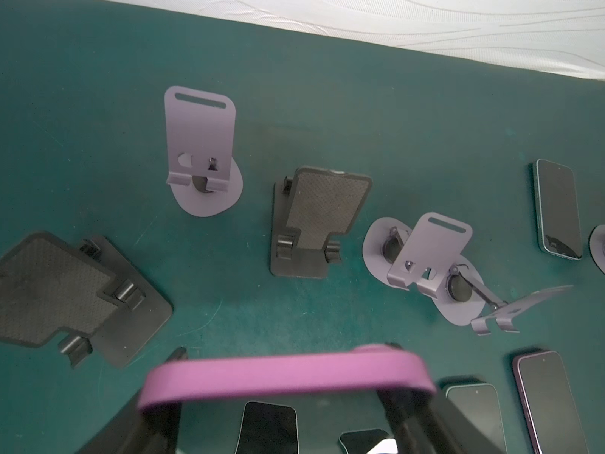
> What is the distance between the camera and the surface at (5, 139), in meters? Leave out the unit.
0.252
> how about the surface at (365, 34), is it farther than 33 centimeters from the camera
yes
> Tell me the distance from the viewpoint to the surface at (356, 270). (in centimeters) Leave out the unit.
33.0
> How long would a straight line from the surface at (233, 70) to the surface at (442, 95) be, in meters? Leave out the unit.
0.343
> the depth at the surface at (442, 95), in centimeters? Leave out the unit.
43.9
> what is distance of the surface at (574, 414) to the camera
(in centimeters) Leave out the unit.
35.9
